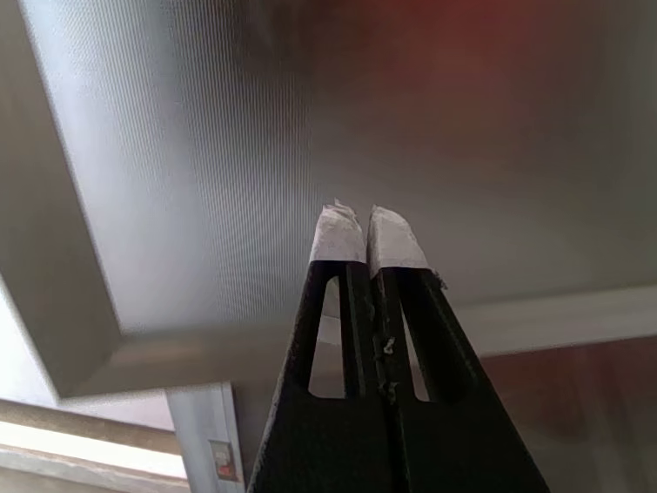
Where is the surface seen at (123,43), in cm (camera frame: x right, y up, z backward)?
(-12.0, 11.8, -32.6)

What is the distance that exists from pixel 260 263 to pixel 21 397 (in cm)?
88.1

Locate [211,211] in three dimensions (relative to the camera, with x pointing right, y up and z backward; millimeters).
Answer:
(-83, 25, -397)

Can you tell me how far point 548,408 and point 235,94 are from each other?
357mm

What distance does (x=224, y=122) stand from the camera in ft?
1.18

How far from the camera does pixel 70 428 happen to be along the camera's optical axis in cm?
105.7

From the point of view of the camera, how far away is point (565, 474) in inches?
21.07

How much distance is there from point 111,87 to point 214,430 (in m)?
0.38

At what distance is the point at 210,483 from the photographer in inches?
26.30

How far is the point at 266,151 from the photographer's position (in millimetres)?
364

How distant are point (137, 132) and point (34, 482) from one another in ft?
3.57

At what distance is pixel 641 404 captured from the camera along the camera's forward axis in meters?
0.46

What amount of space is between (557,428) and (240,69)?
39.7 centimetres

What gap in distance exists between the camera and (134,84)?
34.3cm

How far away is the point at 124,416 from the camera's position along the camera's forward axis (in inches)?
40.67

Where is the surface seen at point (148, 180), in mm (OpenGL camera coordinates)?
(-124, 45, -386)

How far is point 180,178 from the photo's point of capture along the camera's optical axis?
383 millimetres
